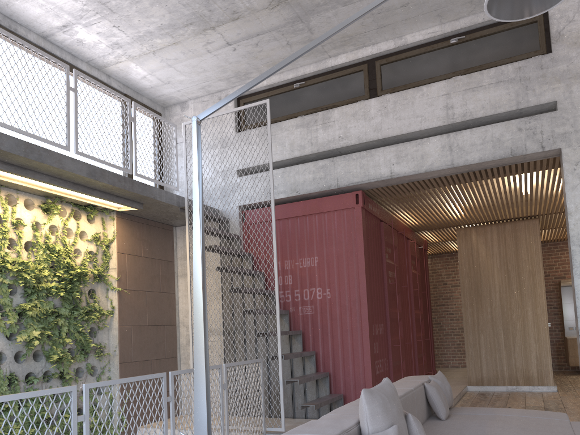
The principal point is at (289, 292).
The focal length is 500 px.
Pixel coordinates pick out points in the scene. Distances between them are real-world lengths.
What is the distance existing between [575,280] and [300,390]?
367 cm

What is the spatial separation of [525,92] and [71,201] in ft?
18.6

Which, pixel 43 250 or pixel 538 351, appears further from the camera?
pixel 538 351

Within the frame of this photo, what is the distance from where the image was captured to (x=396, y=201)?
25.6 feet

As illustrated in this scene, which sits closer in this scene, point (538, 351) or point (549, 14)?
point (549, 14)

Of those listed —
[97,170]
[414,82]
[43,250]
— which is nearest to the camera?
[97,170]

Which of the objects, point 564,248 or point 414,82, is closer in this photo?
point 414,82

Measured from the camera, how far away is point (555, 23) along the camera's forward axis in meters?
5.76

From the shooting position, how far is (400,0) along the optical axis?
5840mm

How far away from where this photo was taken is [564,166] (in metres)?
5.64

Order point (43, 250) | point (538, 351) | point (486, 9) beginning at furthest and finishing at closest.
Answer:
point (538, 351)
point (43, 250)
point (486, 9)

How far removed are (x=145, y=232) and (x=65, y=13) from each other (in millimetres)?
2869

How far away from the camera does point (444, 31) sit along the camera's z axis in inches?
248

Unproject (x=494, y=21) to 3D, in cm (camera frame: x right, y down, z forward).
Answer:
(252, -334, 612)

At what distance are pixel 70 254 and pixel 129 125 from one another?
5.85 feet

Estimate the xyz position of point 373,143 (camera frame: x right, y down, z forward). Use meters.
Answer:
(1.14, -2.03, 6.75)

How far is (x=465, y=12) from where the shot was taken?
612 cm

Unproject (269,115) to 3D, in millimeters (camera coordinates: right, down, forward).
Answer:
(-259, -2211, 6223)

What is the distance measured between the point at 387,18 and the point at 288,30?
1.24 m

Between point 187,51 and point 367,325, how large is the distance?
14.4 feet

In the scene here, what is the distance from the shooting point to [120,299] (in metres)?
6.79

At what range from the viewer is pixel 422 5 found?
5.95 m

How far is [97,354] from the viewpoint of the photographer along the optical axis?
641cm
